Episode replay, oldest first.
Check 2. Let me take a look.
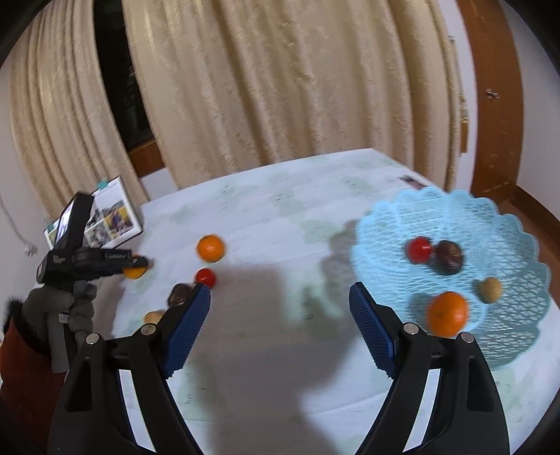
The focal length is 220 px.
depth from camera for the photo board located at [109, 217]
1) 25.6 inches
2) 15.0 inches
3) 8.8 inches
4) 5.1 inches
2
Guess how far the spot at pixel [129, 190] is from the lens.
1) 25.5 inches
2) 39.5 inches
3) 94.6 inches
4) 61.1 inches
1
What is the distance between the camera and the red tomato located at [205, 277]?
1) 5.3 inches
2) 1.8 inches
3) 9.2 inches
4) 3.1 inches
3
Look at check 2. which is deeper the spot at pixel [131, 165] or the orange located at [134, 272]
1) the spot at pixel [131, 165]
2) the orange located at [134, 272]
1
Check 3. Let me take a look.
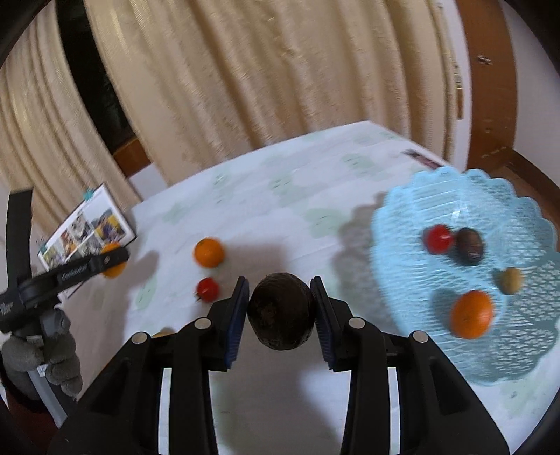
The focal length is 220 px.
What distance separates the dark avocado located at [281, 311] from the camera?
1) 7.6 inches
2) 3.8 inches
2
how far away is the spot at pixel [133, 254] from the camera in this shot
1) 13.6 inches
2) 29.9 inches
1
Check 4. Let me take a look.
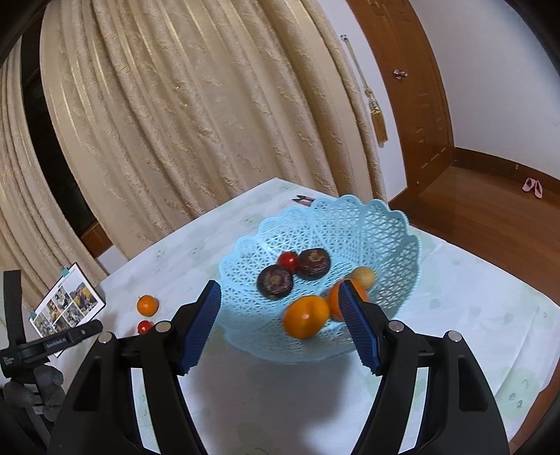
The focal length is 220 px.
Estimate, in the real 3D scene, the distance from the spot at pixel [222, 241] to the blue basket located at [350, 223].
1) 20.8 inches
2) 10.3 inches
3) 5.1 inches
2
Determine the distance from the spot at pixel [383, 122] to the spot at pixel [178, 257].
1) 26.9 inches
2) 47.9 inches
2
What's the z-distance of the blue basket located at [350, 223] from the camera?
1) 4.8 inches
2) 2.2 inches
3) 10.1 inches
3
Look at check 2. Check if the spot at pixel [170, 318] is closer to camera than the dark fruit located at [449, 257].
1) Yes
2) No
1
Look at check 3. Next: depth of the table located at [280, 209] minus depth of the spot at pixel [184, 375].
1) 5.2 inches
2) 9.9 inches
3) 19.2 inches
2
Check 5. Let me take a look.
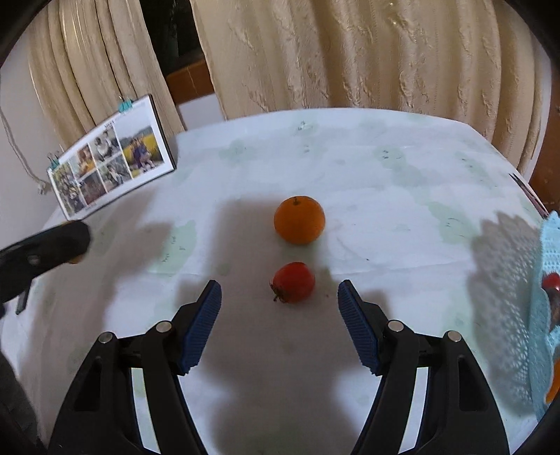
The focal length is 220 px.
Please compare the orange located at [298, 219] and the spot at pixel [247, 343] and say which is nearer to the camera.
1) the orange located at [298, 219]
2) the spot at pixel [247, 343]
2
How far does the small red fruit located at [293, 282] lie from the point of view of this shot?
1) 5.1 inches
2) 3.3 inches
1
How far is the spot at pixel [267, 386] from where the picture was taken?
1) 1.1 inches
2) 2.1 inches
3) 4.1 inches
3
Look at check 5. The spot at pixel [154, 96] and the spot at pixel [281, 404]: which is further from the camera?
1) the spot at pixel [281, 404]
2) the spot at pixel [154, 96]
2
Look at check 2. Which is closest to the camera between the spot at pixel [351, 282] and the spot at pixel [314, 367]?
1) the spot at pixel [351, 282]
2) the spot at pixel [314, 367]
2
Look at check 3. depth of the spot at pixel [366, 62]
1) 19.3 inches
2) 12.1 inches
1
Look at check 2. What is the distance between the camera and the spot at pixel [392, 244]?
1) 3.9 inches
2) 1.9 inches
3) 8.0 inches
3
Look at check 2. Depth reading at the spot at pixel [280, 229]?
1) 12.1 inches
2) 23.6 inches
1
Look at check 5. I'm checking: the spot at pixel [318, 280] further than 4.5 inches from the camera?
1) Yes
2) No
1
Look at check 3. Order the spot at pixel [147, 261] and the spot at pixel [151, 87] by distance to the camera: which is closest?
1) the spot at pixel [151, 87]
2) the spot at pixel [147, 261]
2
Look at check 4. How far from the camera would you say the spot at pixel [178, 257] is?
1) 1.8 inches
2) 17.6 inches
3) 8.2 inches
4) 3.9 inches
2
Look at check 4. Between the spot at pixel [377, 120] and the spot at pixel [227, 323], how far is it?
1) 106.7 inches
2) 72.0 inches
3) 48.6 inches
3
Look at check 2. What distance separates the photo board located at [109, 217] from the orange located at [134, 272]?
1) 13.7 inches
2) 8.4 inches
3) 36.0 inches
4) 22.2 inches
2
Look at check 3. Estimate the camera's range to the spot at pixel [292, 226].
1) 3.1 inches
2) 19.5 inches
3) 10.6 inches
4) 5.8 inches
3
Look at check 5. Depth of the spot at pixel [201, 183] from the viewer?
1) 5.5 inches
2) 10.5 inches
2
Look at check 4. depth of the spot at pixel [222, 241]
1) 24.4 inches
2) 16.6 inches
2
